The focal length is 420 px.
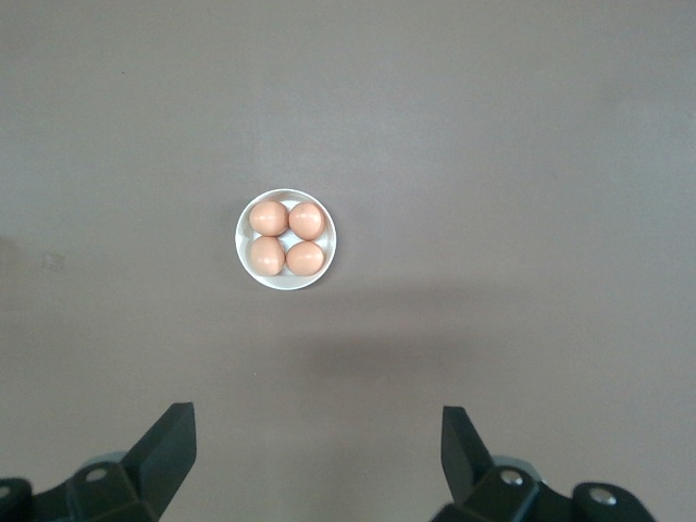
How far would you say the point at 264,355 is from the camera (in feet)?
1.826

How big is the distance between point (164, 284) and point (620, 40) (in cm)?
64.1

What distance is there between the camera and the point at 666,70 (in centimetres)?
50.4

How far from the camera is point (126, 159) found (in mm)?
530

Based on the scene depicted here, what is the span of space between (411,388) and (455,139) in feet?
1.067

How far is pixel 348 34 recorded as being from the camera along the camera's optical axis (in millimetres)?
507

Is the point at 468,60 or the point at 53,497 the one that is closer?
the point at 53,497

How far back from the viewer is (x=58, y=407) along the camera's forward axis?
1.875 ft

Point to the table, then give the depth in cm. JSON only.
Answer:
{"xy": [318, 458], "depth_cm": 57.2}

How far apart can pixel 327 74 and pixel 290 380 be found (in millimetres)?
393

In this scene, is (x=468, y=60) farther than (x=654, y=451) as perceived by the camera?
No

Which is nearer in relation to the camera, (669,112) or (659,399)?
(669,112)

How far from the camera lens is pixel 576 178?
52.1 centimetres

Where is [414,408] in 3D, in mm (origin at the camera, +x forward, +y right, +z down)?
(561, 86, 194)

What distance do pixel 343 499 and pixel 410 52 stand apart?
1.945 ft

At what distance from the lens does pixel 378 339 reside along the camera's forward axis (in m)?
0.551

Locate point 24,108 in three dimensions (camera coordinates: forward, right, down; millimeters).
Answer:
(525, -411, -195)

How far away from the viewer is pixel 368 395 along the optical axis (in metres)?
0.560
